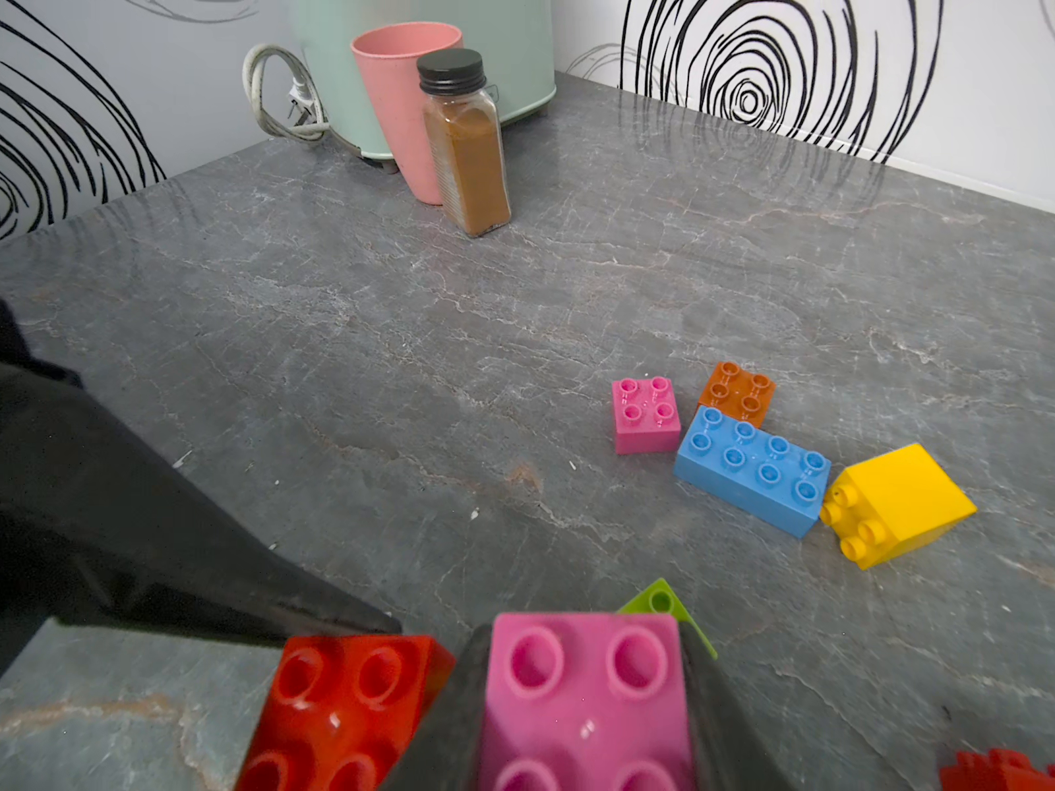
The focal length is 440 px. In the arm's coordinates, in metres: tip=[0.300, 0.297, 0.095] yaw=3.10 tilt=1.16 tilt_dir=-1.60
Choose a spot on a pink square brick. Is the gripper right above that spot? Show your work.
Pink square brick: pixel (585, 699)
Where the gripper would land: (585, 646)
Offset right in the image: about 0.001 m
Offset up in the image: about -0.013 m
Image right, in the arm's axes = (cos(yaw), sin(yaw)) = (cos(3.10), sin(3.10)) = (-0.999, 0.042)
Image up, in the arm's axes = (-sin(yaw), cos(yaw)) = (-0.042, -0.999)
Move = offset right * image right + offset up * image up = 0.001 * (-0.999, 0.042) + (-0.013) * (-0.042, -0.999) = (0.000, 0.013) m
New position = tip + move = (0.300, 0.297) + (0.000, 0.013) = (0.300, 0.310) m
Distance to move = sqrt(0.000^2 + 0.013^2) = 0.013 m
Lined up (within 0.02 m)? 0.013 < 0.02, so yes
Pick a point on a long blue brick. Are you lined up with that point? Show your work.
Long blue brick: pixel (753, 468)
Where the gripper would land: (585, 646)
Offset right in the image: about 0.076 m
Offset up in the image: about 0.083 m
Image right, in the arm's axes = (cos(yaw), sin(yaw)) = (cos(3.10), sin(3.10)) = (-0.999, 0.042)
Image up, in the arm's axes = (-sin(yaw), cos(yaw)) = (-0.042, -0.999)
Move = offset right * image right + offset up * image up = 0.076 * (-0.999, 0.042) + 0.083 * (-0.042, -0.999) = (-0.079, -0.080) m
New position = tip + move = (0.300, 0.297) + (-0.079, -0.080) = (0.221, 0.217) m
Distance to move = sqrt((-0.079)^2 + (-0.080)^2) = 0.112 m
Lined up (within 0.02 m)? 0.112 >= 0.02, so no
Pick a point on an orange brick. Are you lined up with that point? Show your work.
Orange brick: pixel (737, 391)
Where the gripper would land: (585, 646)
Offset right in the image: about 0.078 m
Offset up in the image: about 0.126 m
Image right, in the arm's axes = (cos(yaw), sin(yaw)) = (cos(3.10), sin(3.10)) = (-0.999, 0.042)
Image up, in the arm's axes = (-sin(yaw), cos(yaw)) = (-0.042, -0.999)
Move = offset right * image right + offset up * image up = 0.078 * (-0.999, 0.042) + 0.126 * (-0.042, -0.999) = (-0.083, -0.123) m
New position = tip + move = (0.300, 0.297) + (-0.083, -0.123) = (0.217, 0.174) m
Distance to move = sqrt((-0.083)^2 + (-0.123)^2) = 0.148 m
Lined up (within 0.02 m)? 0.148 >= 0.02, so no
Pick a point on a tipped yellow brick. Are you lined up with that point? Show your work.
Tipped yellow brick: pixel (897, 503)
Where the gripper would land: (585, 646)
Offset right in the image: about 0.125 m
Offset up in the image: about 0.061 m
Image right, in the arm's axes = (cos(yaw), sin(yaw)) = (cos(3.10), sin(3.10)) = (-0.999, 0.042)
Image up, in the arm's axes = (-sin(yaw), cos(yaw)) = (-0.042, -0.999)
Move = offset right * image right + offset up * image up = 0.125 * (-0.999, 0.042) + 0.061 * (-0.042, -0.999) = (-0.127, -0.056) m
New position = tip + move = (0.300, 0.297) + (-0.127, -0.056) = (0.173, 0.241) m
Distance to move = sqrt((-0.127)^2 + (-0.056)^2) = 0.139 m
Lined up (within 0.02 m)? 0.139 >= 0.02, so no
